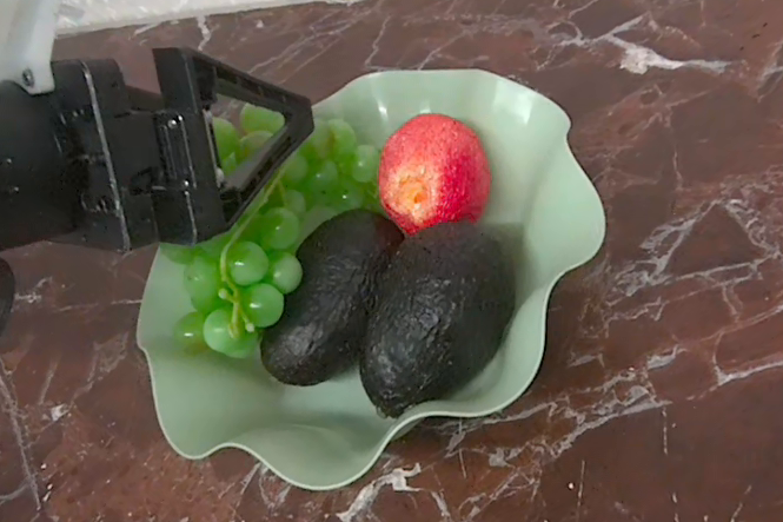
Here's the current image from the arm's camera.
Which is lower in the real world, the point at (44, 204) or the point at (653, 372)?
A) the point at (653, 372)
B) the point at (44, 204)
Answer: A
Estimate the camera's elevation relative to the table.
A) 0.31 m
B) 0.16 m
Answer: A
